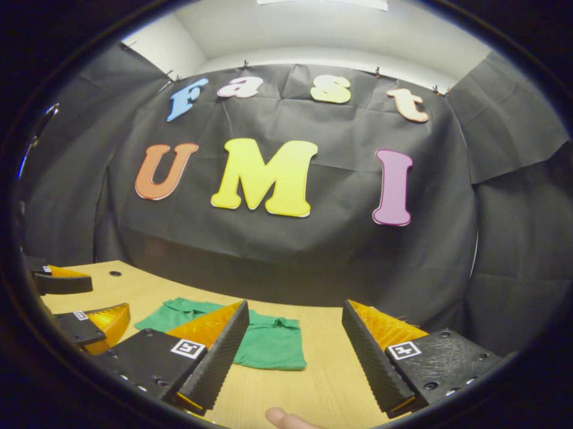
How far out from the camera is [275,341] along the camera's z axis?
1.194ft

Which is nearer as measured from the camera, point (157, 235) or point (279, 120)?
point (157, 235)

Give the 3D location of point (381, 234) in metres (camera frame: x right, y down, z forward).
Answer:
(0.319, 0.075, 0.583)

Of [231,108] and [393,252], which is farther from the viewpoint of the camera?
[231,108]

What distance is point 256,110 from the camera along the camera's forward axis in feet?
2.35

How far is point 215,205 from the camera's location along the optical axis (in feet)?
2.07

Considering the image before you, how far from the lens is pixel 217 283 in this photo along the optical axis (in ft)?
2.01

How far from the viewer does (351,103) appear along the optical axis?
0.70 meters

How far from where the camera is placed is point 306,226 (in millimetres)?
602

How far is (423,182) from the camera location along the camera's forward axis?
58.9cm

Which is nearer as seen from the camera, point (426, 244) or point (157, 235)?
point (426, 244)

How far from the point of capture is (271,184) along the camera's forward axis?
63.6cm

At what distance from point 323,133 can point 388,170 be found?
295 mm

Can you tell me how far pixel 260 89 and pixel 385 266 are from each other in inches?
41.38

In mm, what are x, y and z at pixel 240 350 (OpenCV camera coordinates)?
(-108, 336, 307)

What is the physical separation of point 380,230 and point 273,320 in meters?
0.47

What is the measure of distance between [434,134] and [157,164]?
4.165 feet
